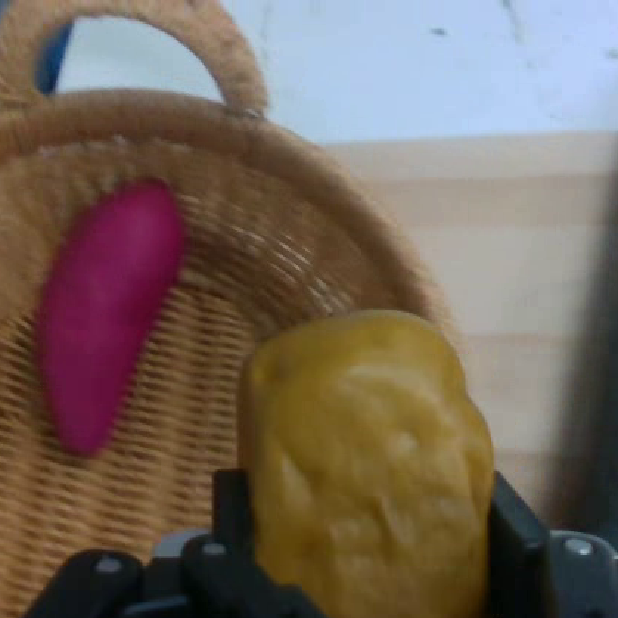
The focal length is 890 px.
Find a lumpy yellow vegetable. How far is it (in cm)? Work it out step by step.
Pixel: (366, 449)
Opposite edges: (251, 481), (491, 481)
Size in the image = 491 - 251 = 240 px
Real size ≈ 4.2 cm
Depth = focal length × real size / size in the image = 890 × 4.2 / 240 = 15.6 cm
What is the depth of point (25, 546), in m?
0.370
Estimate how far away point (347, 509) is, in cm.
14.9
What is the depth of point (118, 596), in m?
0.125
